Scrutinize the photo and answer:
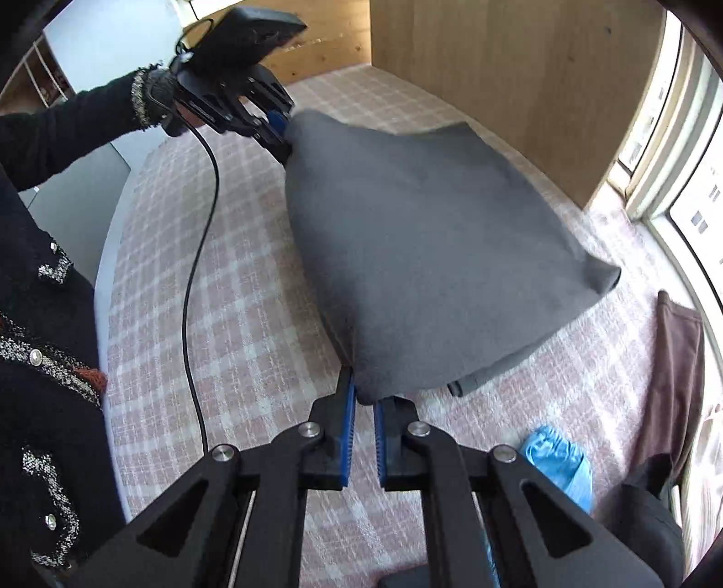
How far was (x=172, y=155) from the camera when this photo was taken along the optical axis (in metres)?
0.416

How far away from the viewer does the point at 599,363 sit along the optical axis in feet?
0.502

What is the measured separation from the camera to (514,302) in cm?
15.0

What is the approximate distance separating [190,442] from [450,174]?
316mm

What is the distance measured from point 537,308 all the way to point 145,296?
0.379 meters

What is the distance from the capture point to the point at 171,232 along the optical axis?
0.970 feet

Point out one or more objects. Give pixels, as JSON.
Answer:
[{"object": "black cable", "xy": [193, 271]}, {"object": "brown garment", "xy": [673, 362]}, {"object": "grey garment", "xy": [431, 244]}]

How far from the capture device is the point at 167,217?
0.314 metres

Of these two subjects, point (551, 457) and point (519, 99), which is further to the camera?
point (519, 99)

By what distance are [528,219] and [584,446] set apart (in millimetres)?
177

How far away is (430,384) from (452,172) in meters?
0.172

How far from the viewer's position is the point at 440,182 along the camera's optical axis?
204 millimetres

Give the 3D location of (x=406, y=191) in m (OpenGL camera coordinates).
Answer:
(0.032, 0.073, -0.190)

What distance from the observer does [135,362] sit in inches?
8.84

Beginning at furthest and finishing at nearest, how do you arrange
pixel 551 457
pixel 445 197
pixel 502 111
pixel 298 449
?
pixel 502 111 → pixel 445 197 → pixel 551 457 → pixel 298 449

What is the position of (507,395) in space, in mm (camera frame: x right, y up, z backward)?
(96, -66, -160)

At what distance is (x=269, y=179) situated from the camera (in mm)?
300

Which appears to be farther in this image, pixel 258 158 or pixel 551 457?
pixel 258 158
